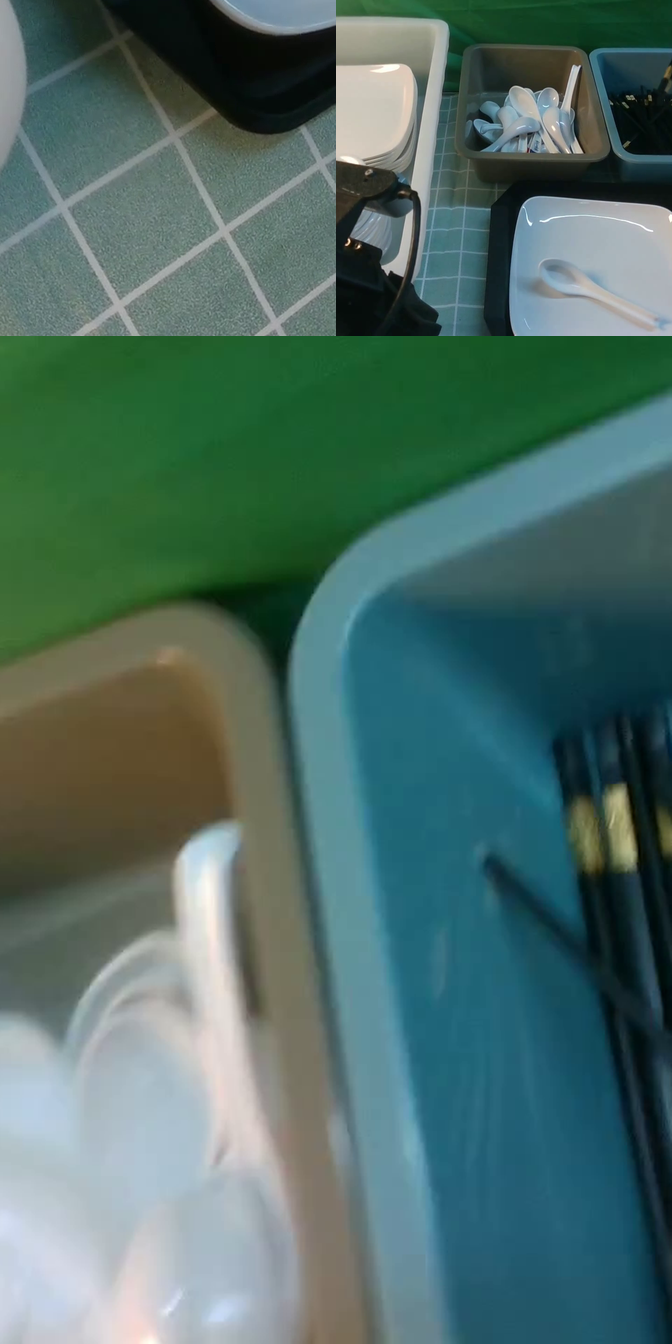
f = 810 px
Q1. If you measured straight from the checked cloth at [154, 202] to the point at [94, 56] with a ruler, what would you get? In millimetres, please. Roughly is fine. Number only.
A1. 56

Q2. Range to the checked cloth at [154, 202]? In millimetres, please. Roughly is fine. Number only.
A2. 287

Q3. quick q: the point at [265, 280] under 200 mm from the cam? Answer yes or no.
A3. No.

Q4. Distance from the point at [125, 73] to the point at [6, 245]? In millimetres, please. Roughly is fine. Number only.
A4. 73

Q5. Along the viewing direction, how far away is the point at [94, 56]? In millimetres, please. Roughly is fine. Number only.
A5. 280

